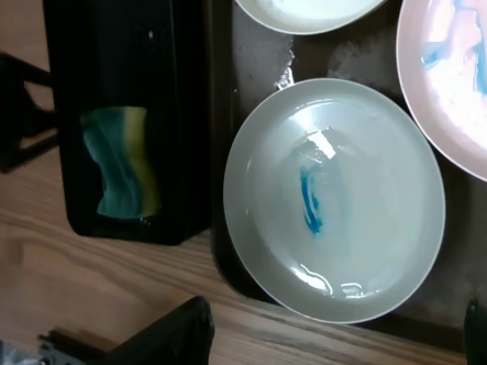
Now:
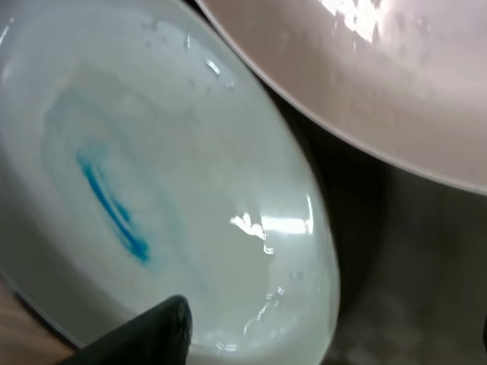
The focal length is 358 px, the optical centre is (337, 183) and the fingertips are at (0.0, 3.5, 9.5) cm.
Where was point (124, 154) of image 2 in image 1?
[331, 173]
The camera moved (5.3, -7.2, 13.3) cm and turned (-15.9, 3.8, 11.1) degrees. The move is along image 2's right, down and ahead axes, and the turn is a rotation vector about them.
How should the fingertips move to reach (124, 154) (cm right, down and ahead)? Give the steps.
In image 1: (331, 173)
Lens distortion: small
With the camera's turn undone = (331, 173) rotated by (15.9, -3.8, -11.1) degrees = (294, 74)
Disparity in x = 294 - 124 = 170 px
Pixels from centre = 294 - 337 = -43 px
Depth = (focal length × move right - pixels from centre × move ahead) / disparity = (358 × 5.3 - (-43) × 13.3) / 170 = (1897.4 - (-571.9)) / 170 = 2469.3 / 170 = 14.5 cm
Right of the camera = (x - centre x) × depth / focal length = (124 - 337) × 14.5 / 358 = -8.6 cm
Down from the camera = (y - centre y) × depth / focal length = (154 - 183) × 14.5 / 358 = -1.2 cm
Offset = (right, down, depth) - fingertips = (-8.6, -1.2, 14.5) - (0.0, 3.5, 9.5) = (-8.6, -4.7, 5.0) cm
Would the fingertips close on that exact spot? no
